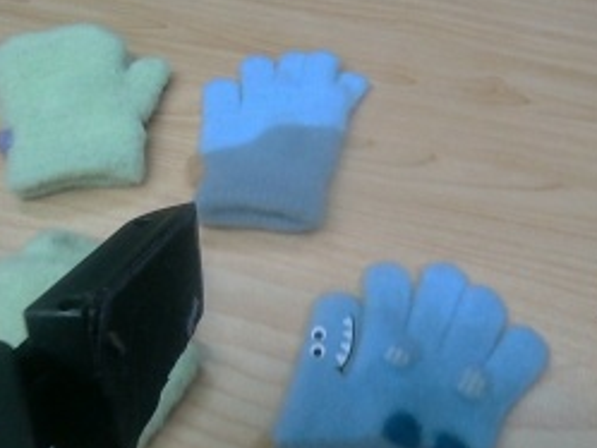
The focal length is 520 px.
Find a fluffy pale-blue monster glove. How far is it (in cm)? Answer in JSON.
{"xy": [276, 113], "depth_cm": 26.9}
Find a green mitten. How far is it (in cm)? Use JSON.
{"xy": [77, 94], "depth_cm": 25.7}
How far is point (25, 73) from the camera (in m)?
0.264
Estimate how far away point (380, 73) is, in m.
0.313
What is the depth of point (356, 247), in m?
0.234
